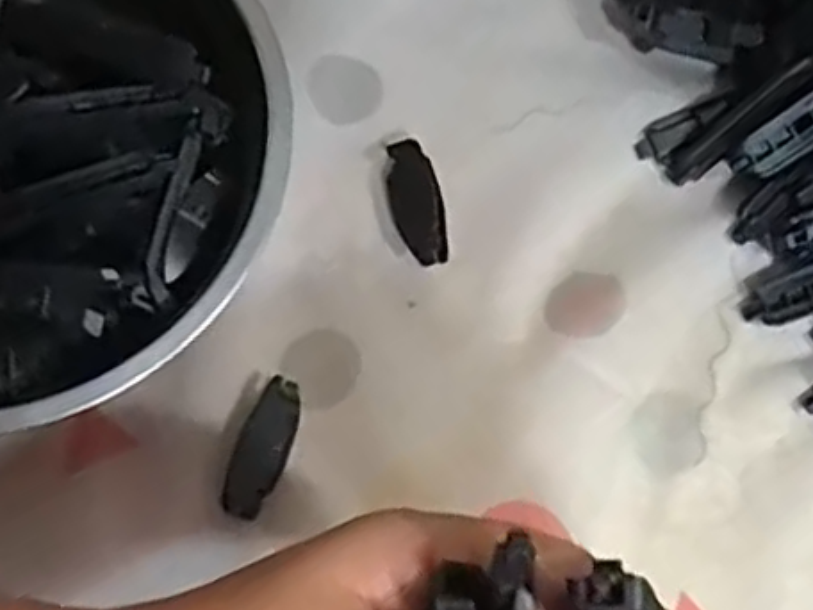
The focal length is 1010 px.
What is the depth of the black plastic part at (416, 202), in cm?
40.1
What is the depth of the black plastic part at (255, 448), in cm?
36.4
